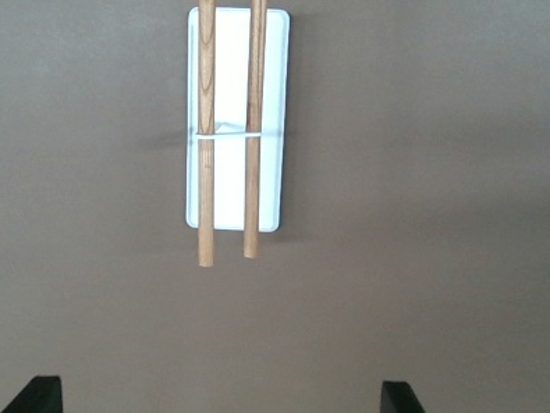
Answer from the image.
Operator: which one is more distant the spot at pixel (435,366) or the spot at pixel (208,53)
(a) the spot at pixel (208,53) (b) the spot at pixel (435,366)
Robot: b
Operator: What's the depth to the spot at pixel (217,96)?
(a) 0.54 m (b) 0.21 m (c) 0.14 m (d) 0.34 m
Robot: a
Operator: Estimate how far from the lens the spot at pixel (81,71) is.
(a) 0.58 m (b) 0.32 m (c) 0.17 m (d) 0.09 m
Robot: a
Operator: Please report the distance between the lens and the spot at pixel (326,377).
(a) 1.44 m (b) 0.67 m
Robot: b
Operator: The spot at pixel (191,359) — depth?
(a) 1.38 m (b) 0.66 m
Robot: b
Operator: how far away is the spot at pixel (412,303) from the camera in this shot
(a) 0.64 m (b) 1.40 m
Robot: a
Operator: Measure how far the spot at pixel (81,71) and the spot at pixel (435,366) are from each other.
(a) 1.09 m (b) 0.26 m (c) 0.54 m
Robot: c
